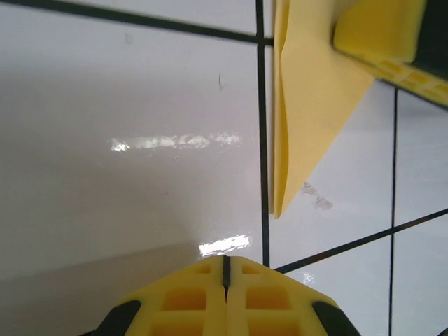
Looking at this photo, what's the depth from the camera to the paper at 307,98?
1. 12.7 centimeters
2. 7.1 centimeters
1. 12.7 centimeters
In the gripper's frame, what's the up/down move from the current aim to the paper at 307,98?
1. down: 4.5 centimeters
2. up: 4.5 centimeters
2. up: 4.5 centimeters
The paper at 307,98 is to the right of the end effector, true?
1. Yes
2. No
1. Yes
